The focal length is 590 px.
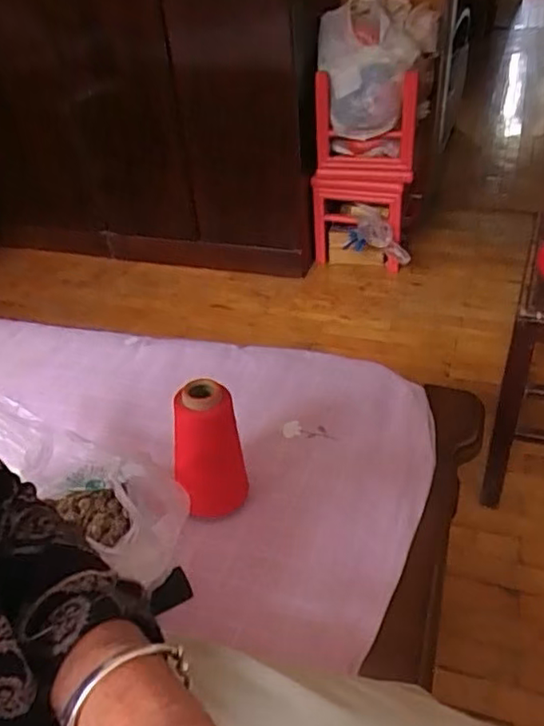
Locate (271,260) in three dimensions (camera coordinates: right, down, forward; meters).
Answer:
(-0.002, -0.311, 1.827)

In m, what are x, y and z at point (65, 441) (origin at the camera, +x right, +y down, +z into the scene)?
(-0.222, 0.085, 0.645)

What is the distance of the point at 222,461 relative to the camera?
23.26 inches

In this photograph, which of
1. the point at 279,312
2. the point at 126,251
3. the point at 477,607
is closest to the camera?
the point at 477,607

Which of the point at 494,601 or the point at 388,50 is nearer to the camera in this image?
the point at 494,601

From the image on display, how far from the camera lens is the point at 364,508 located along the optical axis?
0.663 m

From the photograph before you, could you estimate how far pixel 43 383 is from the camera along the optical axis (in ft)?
2.845

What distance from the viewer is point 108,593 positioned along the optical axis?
0.304 metres

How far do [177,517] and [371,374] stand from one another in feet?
1.248

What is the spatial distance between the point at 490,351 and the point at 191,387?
1.070m

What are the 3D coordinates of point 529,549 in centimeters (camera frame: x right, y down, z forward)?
(47.4, 34.3, 107.3)

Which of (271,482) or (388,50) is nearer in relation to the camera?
(271,482)

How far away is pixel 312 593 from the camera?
582 millimetres

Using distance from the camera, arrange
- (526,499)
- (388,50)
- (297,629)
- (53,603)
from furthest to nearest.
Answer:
(388,50), (526,499), (297,629), (53,603)

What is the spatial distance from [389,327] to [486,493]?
1.966 ft

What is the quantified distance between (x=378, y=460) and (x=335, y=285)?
1.101 meters

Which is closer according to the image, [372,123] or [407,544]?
[407,544]

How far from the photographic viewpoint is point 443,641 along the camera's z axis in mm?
969

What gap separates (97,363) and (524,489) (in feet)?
2.766

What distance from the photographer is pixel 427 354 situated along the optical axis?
60.29 inches

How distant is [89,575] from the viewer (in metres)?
0.306

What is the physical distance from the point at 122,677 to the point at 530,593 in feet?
3.084

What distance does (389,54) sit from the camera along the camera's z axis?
1466mm
